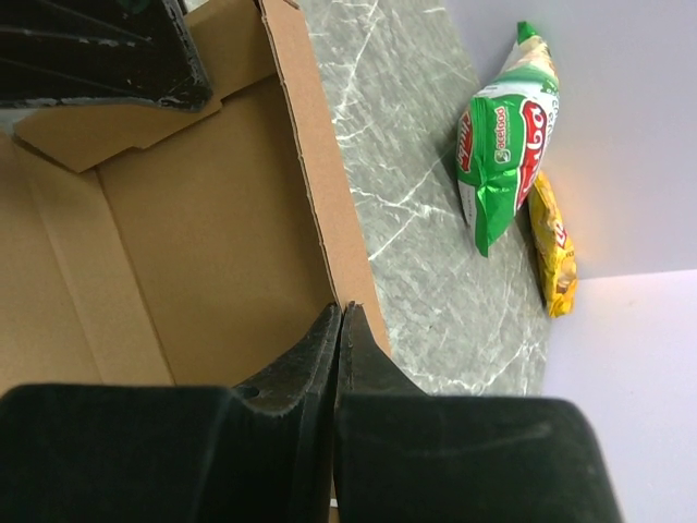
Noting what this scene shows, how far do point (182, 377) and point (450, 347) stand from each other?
11.92 inches

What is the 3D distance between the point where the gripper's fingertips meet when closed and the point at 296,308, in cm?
2.8

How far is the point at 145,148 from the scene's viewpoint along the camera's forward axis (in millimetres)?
182

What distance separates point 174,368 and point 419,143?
0.340 metres

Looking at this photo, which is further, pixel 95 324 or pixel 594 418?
pixel 594 418

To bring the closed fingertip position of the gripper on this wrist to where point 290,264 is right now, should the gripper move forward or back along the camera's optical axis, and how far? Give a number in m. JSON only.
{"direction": "forward", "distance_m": 0.019}

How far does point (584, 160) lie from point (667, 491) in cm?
44.4

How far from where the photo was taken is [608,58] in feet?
1.743

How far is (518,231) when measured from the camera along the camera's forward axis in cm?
63.8

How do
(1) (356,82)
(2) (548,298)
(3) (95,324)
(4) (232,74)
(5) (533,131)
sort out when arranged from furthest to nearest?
(2) (548,298)
(5) (533,131)
(1) (356,82)
(3) (95,324)
(4) (232,74)

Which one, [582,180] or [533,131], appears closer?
[533,131]

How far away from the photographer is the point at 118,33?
0.116 metres

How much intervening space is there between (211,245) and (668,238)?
0.725 metres

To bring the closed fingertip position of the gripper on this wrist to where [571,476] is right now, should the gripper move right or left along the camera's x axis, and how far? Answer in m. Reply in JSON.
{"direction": "right", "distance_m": 0.020}

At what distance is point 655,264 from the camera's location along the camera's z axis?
696 mm

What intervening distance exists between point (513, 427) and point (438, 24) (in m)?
0.580

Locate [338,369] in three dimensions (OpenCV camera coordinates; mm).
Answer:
(-4, 24, 92)

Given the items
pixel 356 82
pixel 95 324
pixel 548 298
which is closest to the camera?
pixel 95 324

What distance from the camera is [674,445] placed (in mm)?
523

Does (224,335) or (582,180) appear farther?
(582,180)

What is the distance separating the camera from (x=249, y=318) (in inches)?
7.10

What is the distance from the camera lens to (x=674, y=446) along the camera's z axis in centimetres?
52.2

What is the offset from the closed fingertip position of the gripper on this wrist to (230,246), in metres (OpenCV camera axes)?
(-0.047, -0.024, 0.028)

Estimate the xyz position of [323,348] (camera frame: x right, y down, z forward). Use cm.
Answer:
(-0.8, 2.1, 10.0)

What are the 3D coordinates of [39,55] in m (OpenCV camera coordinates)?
(-0.082, -0.053, 0.109)

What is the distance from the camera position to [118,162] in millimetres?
191

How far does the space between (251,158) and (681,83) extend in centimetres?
58.7
